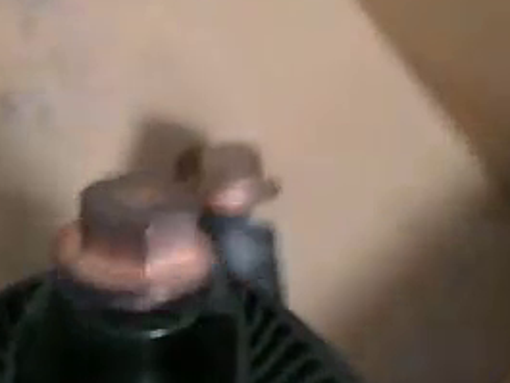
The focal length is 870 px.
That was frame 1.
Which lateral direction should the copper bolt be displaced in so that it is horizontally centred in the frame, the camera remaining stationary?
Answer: Right.
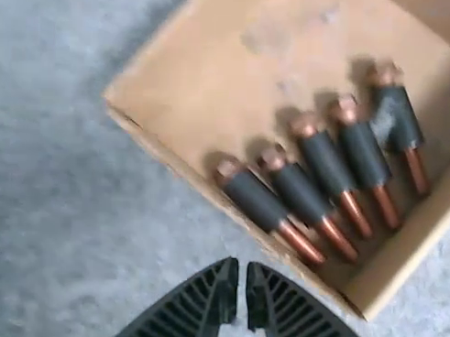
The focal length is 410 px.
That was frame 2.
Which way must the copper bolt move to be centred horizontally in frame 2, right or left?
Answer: Left.
